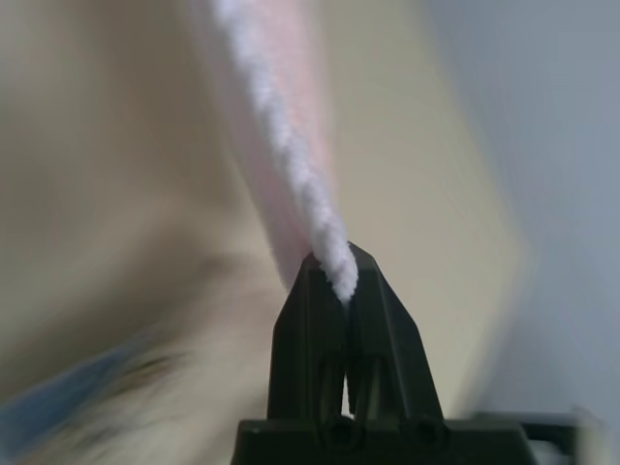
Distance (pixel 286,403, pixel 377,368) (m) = 0.021
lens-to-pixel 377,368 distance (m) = 0.081
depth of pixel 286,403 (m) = 0.073
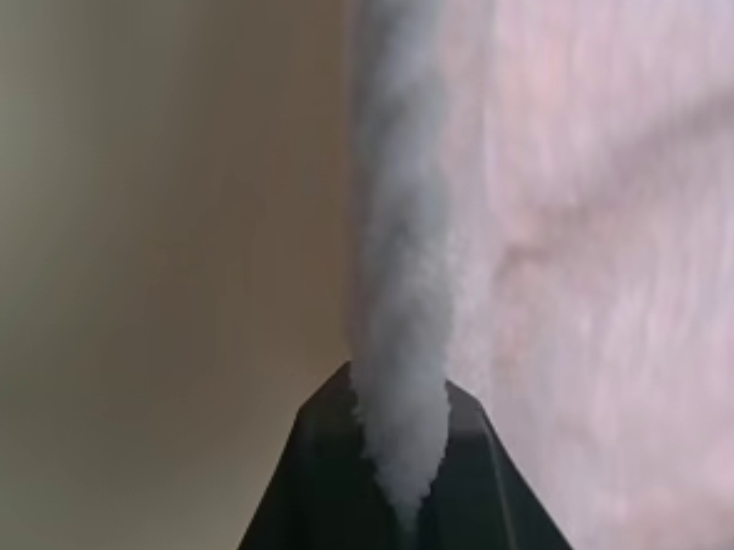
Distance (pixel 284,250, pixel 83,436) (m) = 0.054
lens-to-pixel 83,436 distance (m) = 0.174
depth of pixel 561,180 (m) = 0.195
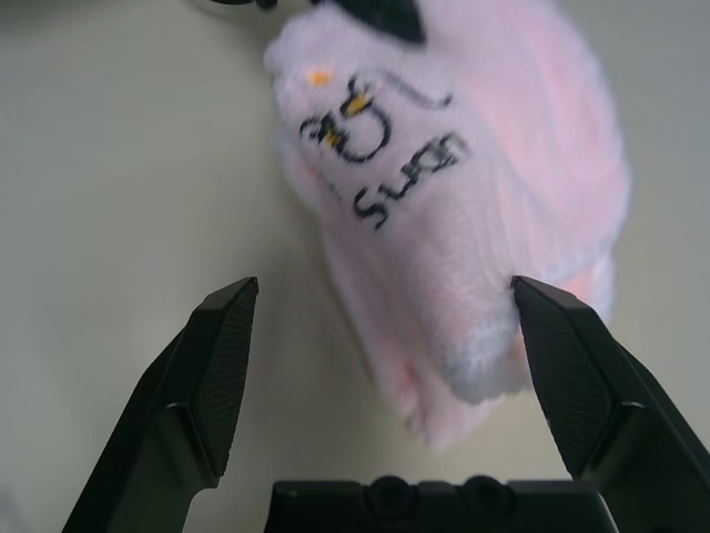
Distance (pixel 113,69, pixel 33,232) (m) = 0.122
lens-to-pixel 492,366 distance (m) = 0.119
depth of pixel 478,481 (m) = 0.065
